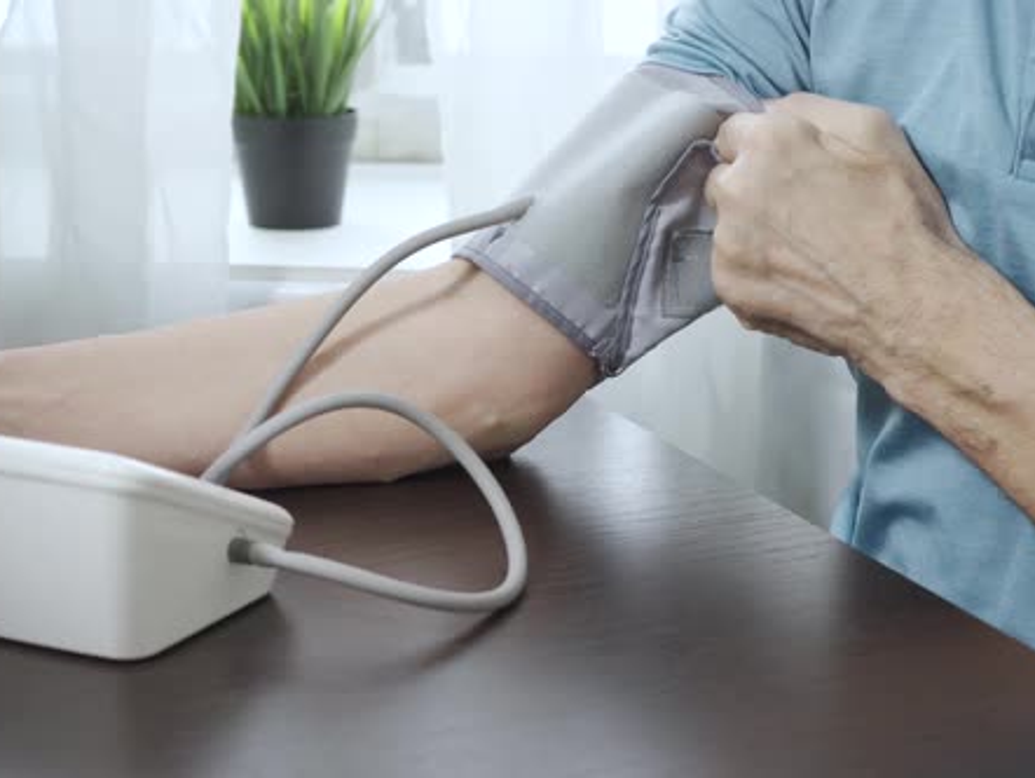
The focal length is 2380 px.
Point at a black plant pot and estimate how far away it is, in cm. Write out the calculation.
Location: (296, 169)
Edge pixels: (261, 226), (347, 111)
Apparent span = sqrt((347 - 261)^2 + (226 - 111)^2) = 144 px
Actual span: about 10.0 cm
Depth = focal length * actual span / apparent span = 2380 * 10.0 / 144 = 165.3 cm
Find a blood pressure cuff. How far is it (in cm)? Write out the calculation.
Location: (621, 219)
Edge pixels: (565, 333), (691, 73)
Apparent span = sqrt((691 - 565)^2 + (333 - 73)^2) = 289 px
Actual span: about 13.3 cm
Depth = focal length * actual span / apparent span = 2380 * 13.3 / 289 = 109.5 cm
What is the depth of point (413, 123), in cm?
185.9
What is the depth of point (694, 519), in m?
1.016
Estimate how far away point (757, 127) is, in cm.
107.5
